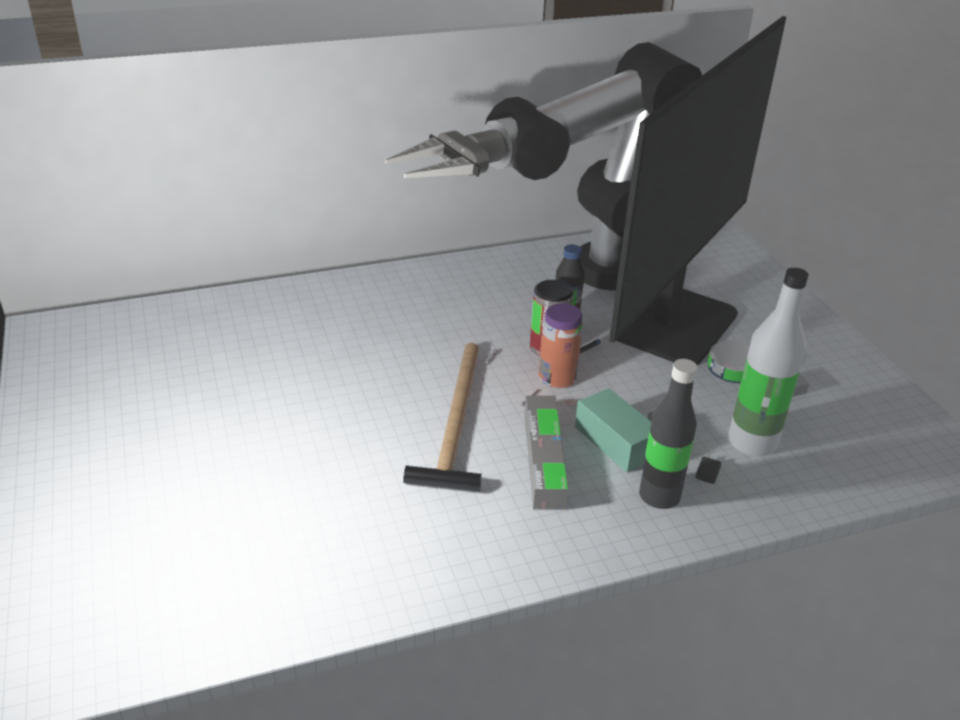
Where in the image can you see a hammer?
[451,437]

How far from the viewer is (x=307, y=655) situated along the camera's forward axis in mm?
1153

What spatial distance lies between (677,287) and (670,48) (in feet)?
1.694

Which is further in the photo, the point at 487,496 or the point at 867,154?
the point at 867,154

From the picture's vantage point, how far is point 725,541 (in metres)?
1.322

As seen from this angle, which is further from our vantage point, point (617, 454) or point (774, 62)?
point (774, 62)

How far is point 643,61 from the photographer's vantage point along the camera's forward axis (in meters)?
1.650

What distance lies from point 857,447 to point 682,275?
41.7cm

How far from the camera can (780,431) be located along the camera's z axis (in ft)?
4.756

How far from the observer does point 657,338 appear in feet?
5.542

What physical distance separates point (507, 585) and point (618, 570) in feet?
0.492

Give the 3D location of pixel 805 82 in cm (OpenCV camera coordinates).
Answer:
(157.5, -134.3, 468.1)

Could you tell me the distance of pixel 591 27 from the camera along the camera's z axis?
5.920ft

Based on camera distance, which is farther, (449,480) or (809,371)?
(809,371)

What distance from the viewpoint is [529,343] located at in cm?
168.2

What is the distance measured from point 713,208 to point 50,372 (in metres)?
1.145

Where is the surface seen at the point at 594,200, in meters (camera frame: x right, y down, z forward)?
(0.209, -0.291, 1.764)

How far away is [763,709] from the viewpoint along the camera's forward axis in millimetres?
1893

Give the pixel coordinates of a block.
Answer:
[614,428]
